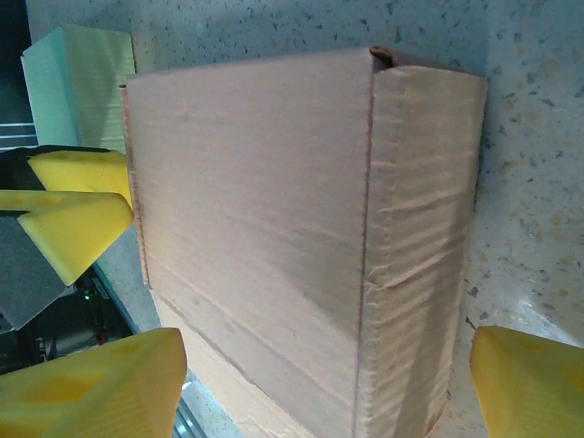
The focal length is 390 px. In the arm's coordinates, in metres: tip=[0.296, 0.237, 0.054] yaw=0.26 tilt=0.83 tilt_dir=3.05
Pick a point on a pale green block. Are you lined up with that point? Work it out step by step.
Pale green block: pixel (80, 67)
Going straight down, the gripper lands at: (337, 341)
Gap right in the picture: about -0.228 m
Gap up in the picture: about 0.088 m
Picture right, in the arm's axes = (cos(yaw), sin(yaw)) = (cos(0.26), sin(0.26)) = (0.966, 0.257)
Picture up, in the arm's axes = (-sin(yaw), cos(yaw)) = (-0.257, 0.966)
Move = gap right * picture right + gap up * picture up = -0.228 * (0.966, 0.257) + 0.088 * (-0.257, 0.966) = (-0.243, 0.026) m
Goal = tip + move = (0.296, 0.237) + (-0.243, 0.026) = (0.053, 0.263) m
Distance to move = sqrt((-0.243)^2 + 0.026^2) = 0.244 m
Lined up (within 0.02 m)? 0.244 >= 0.02, so no
